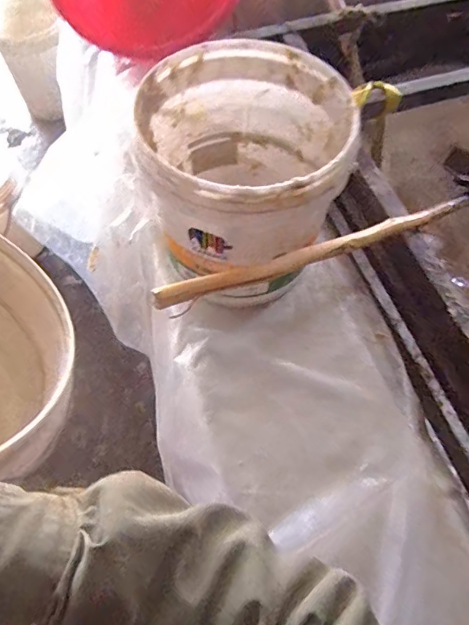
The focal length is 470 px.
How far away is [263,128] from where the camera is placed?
27.42 inches

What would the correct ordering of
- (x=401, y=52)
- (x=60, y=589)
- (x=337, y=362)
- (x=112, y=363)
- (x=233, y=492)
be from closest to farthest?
1. (x=60, y=589)
2. (x=233, y=492)
3. (x=337, y=362)
4. (x=401, y=52)
5. (x=112, y=363)

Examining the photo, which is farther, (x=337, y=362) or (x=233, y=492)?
(x=337, y=362)

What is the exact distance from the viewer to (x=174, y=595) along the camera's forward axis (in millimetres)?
204

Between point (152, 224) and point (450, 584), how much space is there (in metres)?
0.620

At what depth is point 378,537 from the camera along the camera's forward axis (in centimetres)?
53.2

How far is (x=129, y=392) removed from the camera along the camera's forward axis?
140.0cm

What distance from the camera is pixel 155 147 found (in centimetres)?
62.8

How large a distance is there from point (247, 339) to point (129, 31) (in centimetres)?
89.0

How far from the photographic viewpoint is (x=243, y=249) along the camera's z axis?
564mm

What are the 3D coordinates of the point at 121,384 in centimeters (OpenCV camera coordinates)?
(-33.8, 21.6, 141.2)

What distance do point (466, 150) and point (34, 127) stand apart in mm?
1767

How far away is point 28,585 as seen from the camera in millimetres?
180

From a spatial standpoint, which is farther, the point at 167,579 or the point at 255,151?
the point at 255,151

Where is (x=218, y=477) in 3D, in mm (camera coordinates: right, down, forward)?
(-19, 203, 580)

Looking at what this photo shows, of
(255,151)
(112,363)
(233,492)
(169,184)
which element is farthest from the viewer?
(112,363)

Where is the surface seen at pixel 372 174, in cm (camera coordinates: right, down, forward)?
(23.3, -23.4, 79.8)

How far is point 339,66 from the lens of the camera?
1.002 meters

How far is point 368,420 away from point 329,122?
1.264ft

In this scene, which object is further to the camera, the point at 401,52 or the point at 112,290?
the point at 401,52

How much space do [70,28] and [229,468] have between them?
40.43 inches

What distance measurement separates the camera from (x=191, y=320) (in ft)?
2.204

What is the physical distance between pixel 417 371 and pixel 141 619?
2.156 feet
